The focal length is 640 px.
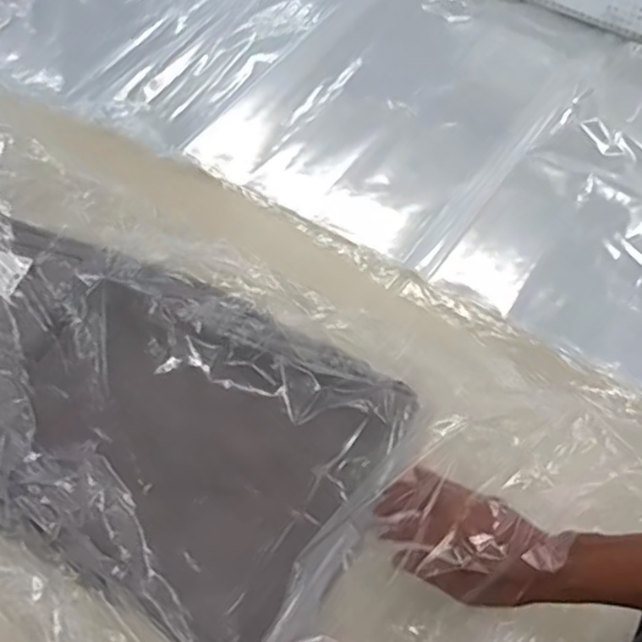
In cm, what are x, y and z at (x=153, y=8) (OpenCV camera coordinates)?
(-26.4, -49.7, 104.6)

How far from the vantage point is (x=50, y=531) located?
0.60 m

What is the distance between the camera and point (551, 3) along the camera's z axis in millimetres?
960

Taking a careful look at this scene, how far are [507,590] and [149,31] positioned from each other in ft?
3.13

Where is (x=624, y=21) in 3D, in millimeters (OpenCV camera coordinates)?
(437, -430, 910)

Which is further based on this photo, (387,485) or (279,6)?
(279,6)

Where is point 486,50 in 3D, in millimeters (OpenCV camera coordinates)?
(245, -398, 942)

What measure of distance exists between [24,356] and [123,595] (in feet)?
0.90

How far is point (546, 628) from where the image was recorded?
54.9 cm

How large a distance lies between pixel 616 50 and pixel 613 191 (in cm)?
28.5

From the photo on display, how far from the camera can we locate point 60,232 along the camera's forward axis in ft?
2.61

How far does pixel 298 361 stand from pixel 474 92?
492mm

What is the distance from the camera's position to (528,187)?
0.81 meters

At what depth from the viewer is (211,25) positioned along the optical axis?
3.326 feet

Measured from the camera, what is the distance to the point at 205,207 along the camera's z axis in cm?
79.7

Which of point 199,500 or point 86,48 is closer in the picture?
point 199,500

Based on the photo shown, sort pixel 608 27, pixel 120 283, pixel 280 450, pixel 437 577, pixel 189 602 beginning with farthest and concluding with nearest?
pixel 608 27 → pixel 120 283 → pixel 280 450 → pixel 189 602 → pixel 437 577

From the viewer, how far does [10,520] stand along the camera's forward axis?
0.61 m

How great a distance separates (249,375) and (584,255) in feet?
1.36

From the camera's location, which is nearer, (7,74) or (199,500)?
(199,500)

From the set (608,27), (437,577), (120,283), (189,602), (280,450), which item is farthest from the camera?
(608,27)

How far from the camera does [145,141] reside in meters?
0.87

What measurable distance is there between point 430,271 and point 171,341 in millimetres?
299
